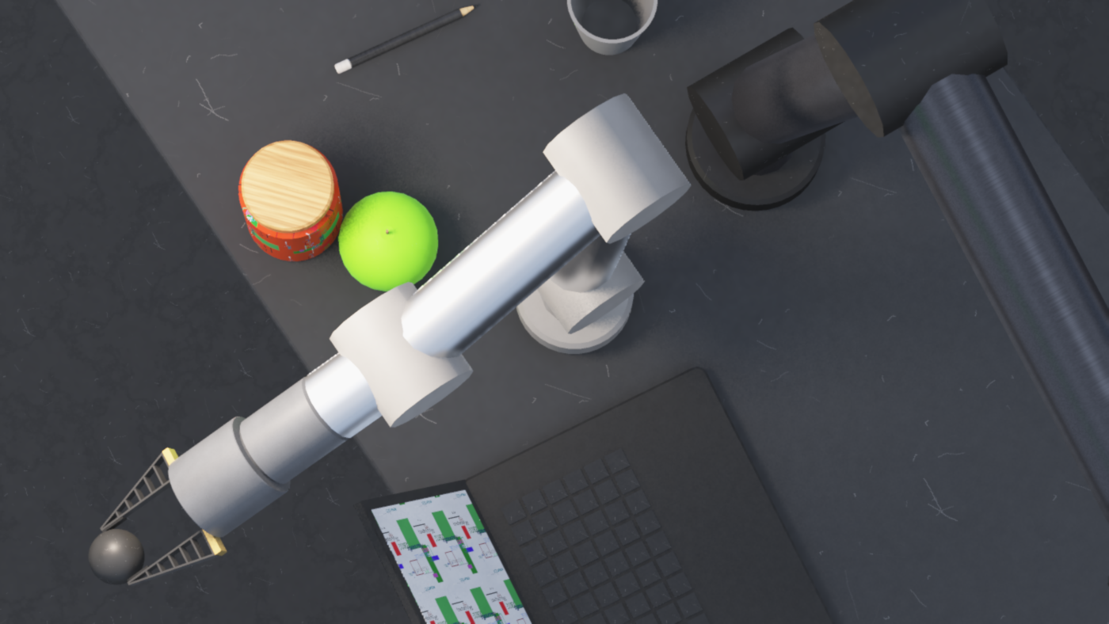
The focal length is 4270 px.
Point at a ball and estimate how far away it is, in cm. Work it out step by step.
Position in the image: (116, 556)
Edges: (96, 576), (135, 536)
Apparent span = sqrt((135 - 96)^2 + (576 - 536)^2) = 56 px
True span: about 4.2 cm
Depth = focal length * true span / apparent span = 4270 * 4.2 / 56 = 320.2 cm
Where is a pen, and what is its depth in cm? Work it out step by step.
Position in the image: (402, 39)
Edges: (336, 69), (477, 5)
Apparent span = sqrt((477 - 336)^2 + (69 - 5)^2) = 155 px
True span: about 13.1 cm
Depth = focal length * true span / apparent span = 4270 * 13.1 / 155 = 360.9 cm
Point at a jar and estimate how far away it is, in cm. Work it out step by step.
Position in the image: (291, 200)
Edges: (242, 209), (339, 192)
Apparent span = sqrt((339 - 242)^2 + (209 - 192)^2) = 98 px
True span: about 7.9 cm
Depth = focal length * true span / apparent span = 4270 * 7.9 / 98 = 344.2 cm
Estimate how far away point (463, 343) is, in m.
3.147
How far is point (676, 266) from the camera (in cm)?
355.7
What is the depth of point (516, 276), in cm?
311.0
